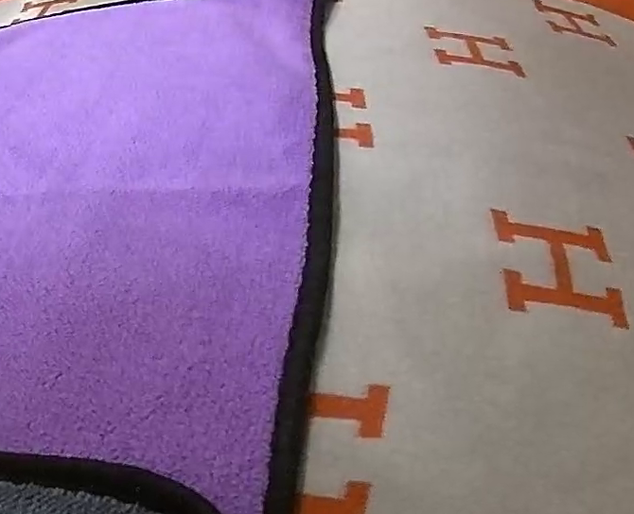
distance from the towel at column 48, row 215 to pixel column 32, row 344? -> Estimated: 0.058 metres.
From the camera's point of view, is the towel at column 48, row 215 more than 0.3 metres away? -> Nope
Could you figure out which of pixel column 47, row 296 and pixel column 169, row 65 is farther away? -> Pixel column 169, row 65 is deeper.
